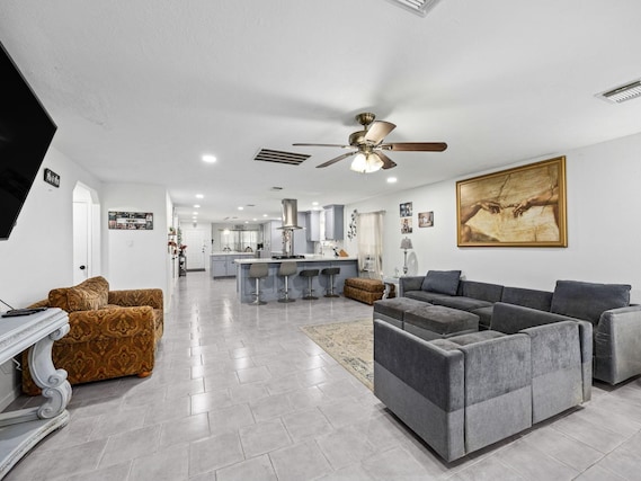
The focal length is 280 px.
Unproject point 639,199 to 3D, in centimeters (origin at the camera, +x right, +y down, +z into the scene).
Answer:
(346, -44, 304)

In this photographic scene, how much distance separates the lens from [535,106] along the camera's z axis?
8.04 ft

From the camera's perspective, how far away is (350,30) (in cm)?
156

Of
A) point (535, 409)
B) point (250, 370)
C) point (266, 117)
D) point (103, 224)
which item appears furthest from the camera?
point (103, 224)

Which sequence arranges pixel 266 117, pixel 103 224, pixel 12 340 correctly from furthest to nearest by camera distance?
pixel 103 224 > pixel 266 117 > pixel 12 340

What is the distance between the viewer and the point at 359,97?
226cm

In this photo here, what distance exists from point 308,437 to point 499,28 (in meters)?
2.82

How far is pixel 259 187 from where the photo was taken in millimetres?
5863

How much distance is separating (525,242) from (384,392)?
10.7 ft

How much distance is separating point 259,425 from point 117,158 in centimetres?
375

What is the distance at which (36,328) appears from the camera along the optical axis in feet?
6.37

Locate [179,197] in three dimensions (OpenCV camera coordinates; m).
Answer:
(-3.41, -1.03, 6.96)

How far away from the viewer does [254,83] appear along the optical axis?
2090 mm

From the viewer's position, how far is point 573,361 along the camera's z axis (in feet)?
7.11

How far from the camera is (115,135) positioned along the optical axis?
3.07 metres

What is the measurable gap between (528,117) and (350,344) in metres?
3.25

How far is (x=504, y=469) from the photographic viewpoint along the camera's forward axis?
67.0 inches

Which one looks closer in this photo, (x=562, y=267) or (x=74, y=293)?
(x=74, y=293)

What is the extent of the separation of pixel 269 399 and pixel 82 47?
112 inches

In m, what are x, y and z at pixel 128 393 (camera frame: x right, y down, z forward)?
(-1.79, 1.43, 2.69)

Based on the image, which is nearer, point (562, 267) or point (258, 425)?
point (258, 425)

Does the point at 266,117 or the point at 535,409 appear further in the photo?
the point at 266,117

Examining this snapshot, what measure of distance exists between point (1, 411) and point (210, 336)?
7.13ft
